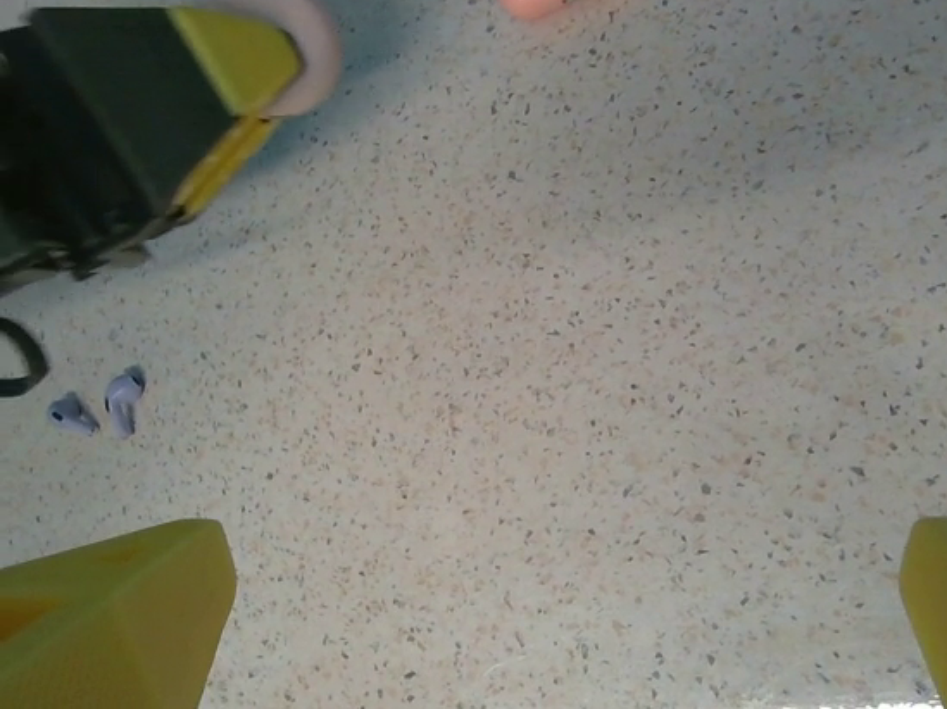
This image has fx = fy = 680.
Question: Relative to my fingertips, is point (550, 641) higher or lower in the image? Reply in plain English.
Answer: In the image, point (550, 641) appears lower than the fingertips.

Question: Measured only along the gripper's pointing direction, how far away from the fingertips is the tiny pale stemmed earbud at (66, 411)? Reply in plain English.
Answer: Projected onto the approach axis, the distance from the fingertips to the tiny pale stemmed earbud at (66, 411) comes to 23.2 centimeters.

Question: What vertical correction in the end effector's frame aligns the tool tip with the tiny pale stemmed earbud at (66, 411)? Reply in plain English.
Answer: The up/down offset of the tiny pale stemmed earbud at (66, 411) from the tool axis, in the tool frame, is 14.3 centimeters down.

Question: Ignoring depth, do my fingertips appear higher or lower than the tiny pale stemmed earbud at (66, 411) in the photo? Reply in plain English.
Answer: In the photo, the fingertips appear lower than the tiny pale stemmed earbud at (66, 411).

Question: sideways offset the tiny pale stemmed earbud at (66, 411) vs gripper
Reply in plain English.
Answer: The TCP must translate sideways to align with the tiny pale stemmed earbud at (66, 411), by 27.0 centimeters to the left.

